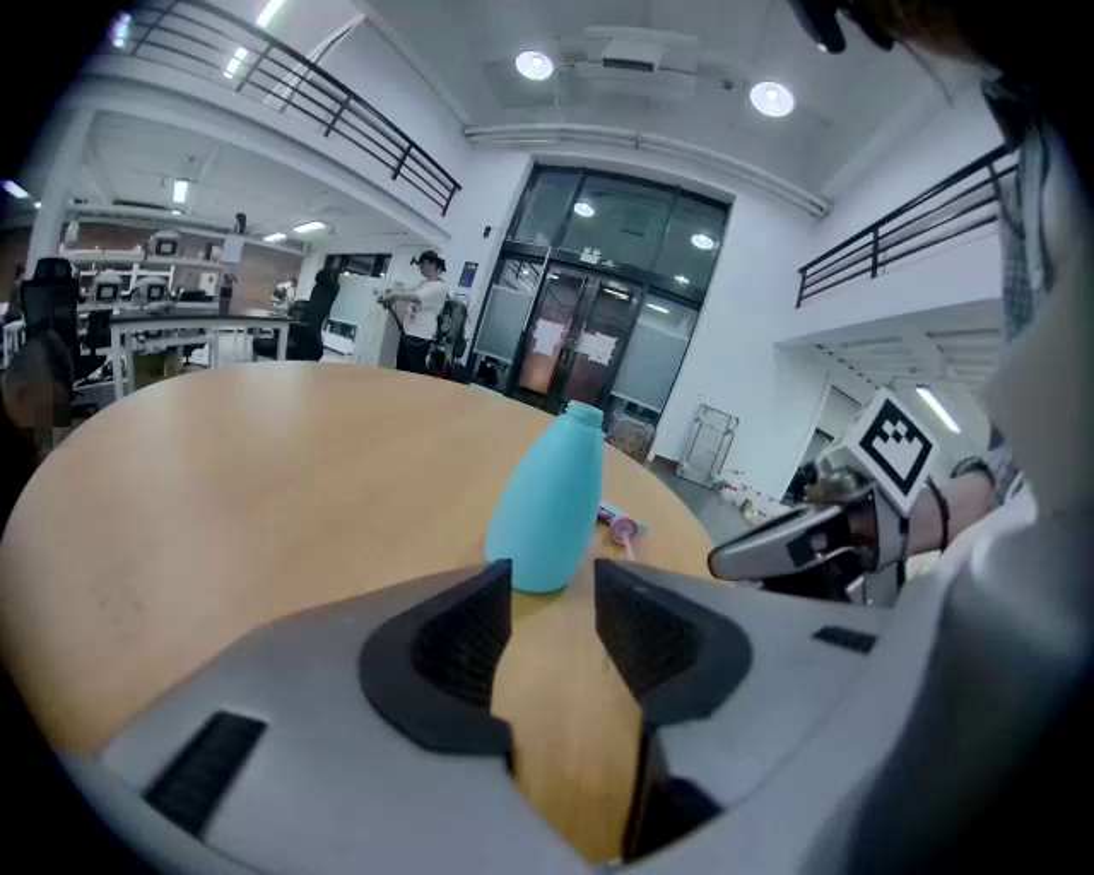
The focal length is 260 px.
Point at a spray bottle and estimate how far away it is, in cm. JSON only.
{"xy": [552, 505], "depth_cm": 19.5}
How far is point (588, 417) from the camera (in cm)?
19.5
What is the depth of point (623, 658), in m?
0.09
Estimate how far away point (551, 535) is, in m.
0.20
